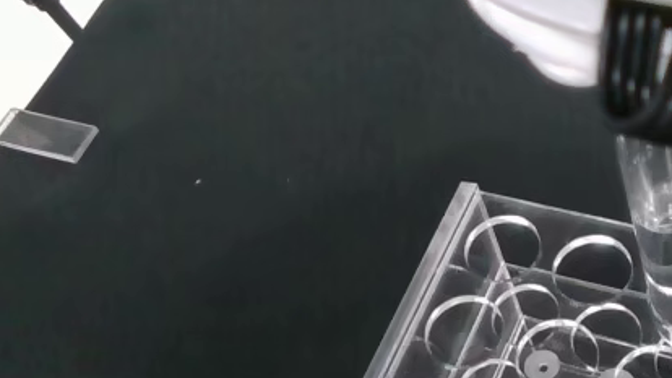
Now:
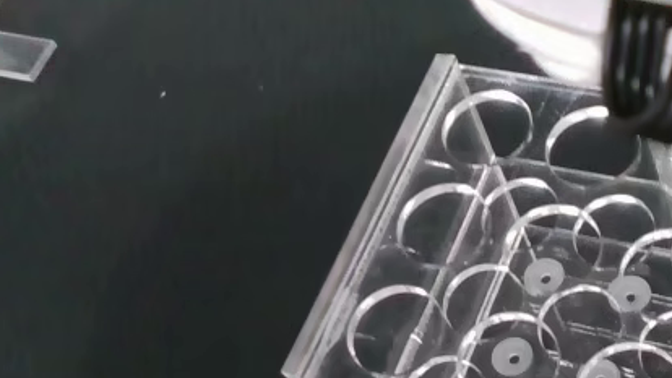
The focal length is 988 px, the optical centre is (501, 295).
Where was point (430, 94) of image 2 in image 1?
[456, 215]
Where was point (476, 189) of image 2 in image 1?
[487, 295]
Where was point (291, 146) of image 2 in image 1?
[316, 237]
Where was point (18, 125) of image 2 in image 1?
[63, 204]
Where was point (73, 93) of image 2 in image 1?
[115, 177]
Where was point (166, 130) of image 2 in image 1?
[201, 216]
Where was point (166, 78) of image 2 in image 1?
[202, 168]
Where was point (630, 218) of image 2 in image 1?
[618, 320]
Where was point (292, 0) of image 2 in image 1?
[320, 104]
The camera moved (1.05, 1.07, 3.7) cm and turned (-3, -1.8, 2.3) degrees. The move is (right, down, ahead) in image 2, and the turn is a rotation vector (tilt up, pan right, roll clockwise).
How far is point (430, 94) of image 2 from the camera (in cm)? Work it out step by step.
Same point in image 1: (456, 215)
Lens distortion: small
Without the rotation = (456, 215) rotated by (3, 1.8, -2.3) degrees = (483, 164)
Disparity in y = 164 - 94 = 70 px
Pixels from centre = 164 - 295 = -131 px
Depth = (focal length * move down - pixels from centre * move ahead) / disparity = (988 * 1.07 - (-131) * 3.7) / 70 = (1057.16 - (-484.7)) / 70 = 1541.86 / 70 = 22.0 cm
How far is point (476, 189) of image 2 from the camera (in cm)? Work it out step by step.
Same point in image 1: (487, 295)
Lens distortion: small
Without the rotation = (487, 295) rotated by (3, 1.8, -2.3) degrees = (517, 243)
Disparity in y = 243 - 189 = 54 px
Pixels from centre = 243 - 295 = -52 px
Depth = (focal length * move down - pixels from centre * move ahead) / disparity = (988 * 1.07 - (-52) * 3.7) / 54 = (1057.16 - (-192.4)) / 54 = 1249.56 / 54 = 23.1 cm
